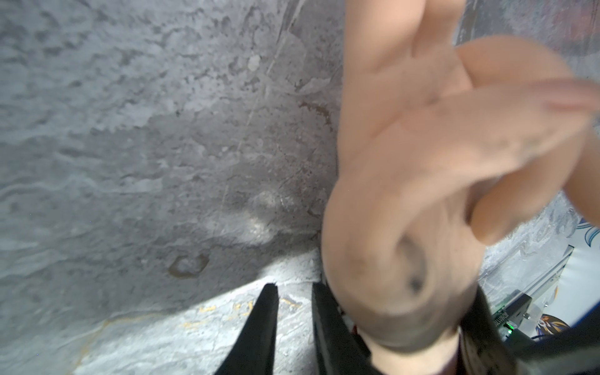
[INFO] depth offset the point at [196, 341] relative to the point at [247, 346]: 4 cm
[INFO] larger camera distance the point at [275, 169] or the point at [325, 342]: the point at [275, 169]
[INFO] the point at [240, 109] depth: 8 cm
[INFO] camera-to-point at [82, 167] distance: 6 cm
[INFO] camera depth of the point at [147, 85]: 6 cm
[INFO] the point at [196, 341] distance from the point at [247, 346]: 5 cm
